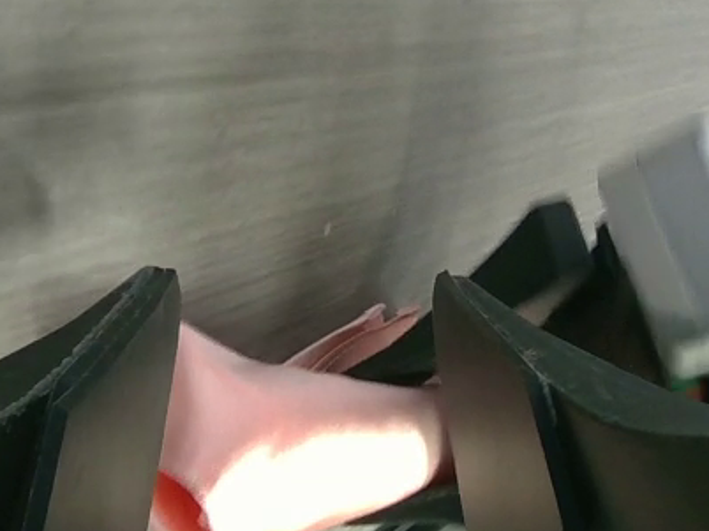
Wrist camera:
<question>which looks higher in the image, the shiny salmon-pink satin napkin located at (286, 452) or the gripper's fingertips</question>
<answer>In the image, the gripper's fingertips appear higher than the shiny salmon-pink satin napkin located at (286, 452).</answer>
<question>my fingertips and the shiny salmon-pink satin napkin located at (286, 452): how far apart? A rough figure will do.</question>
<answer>About 48 millimeters from the shiny salmon-pink satin napkin located at (286, 452).</answer>
